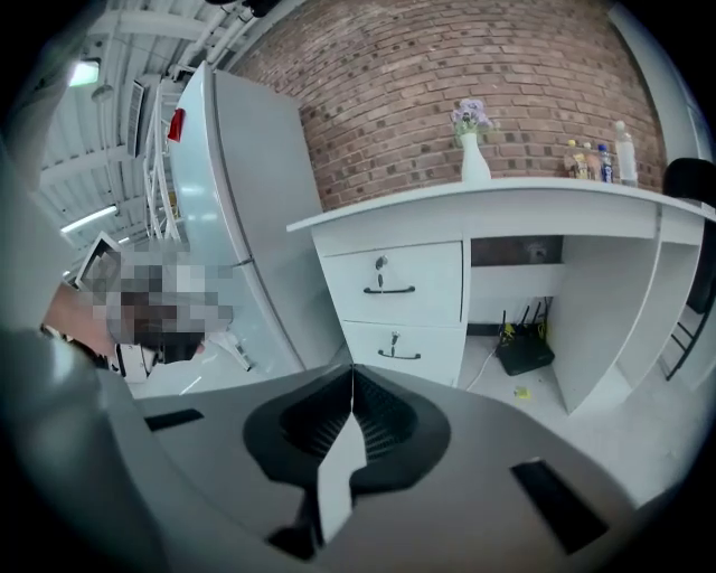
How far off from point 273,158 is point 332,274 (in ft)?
1.932

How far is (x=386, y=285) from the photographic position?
357 millimetres

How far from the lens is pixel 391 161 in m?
0.678

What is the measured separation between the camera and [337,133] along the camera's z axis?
704mm

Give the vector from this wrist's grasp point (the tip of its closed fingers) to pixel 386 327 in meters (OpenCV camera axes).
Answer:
(0.083, 0.054, 0.300)

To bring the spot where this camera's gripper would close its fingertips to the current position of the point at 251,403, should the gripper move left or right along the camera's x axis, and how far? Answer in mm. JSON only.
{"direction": "left", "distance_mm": 33}

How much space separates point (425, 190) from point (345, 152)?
2.556 feet

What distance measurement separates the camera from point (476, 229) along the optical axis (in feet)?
0.792

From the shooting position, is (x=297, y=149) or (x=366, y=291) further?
(x=297, y=149)

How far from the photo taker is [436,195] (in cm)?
19.5

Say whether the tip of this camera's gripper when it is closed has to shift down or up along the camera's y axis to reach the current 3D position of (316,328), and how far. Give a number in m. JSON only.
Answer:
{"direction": "down", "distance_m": 0.161}

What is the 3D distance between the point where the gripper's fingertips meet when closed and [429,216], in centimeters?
26.3

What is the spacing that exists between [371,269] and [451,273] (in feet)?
0.516

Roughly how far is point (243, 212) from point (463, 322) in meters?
0.691

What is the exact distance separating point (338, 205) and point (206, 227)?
0.645 metres

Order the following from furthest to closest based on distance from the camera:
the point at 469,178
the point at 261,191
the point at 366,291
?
the point at 261,191 > the point at 469,178 > the point at 366,291

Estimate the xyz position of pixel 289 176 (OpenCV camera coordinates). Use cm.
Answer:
(-29.2, -47.5, 65.0)

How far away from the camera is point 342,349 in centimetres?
97.8

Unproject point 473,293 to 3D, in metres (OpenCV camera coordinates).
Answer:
(0.516, 0.043, 0.654)

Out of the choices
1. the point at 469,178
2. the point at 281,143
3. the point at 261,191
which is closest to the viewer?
the point at 469,178

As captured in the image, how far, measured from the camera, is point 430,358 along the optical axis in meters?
0.394

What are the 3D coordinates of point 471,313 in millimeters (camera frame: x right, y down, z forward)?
(574, 149, 739)

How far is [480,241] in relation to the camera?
659mm

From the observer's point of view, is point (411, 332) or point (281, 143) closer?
point (411, 332)

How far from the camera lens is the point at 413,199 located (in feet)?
0.701

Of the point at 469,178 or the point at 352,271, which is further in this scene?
the point at 469,178

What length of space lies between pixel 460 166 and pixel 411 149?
0.226m
